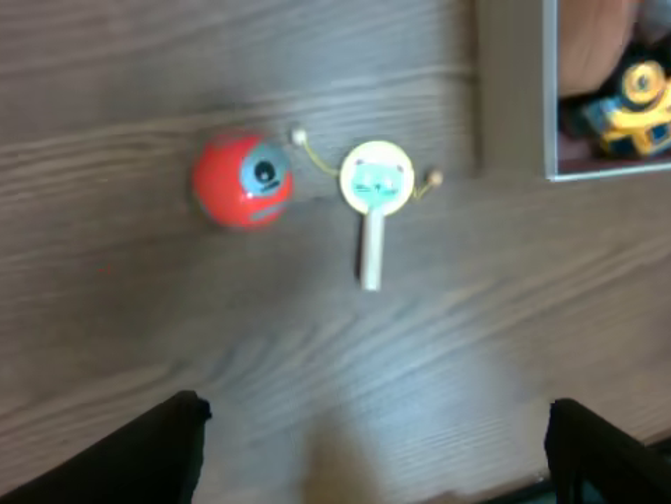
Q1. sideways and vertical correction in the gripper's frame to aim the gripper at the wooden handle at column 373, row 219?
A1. 0.3 cm left / 4.6 cm down

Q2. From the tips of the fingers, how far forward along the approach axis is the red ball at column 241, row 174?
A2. 17.1 cm

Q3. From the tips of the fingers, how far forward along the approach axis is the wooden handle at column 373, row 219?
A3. 22.4 cm

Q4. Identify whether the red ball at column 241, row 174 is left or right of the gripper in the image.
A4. Left

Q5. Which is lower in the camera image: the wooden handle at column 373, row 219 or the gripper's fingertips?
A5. The gripper's fingertips

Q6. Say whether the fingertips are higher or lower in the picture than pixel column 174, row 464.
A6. Higher

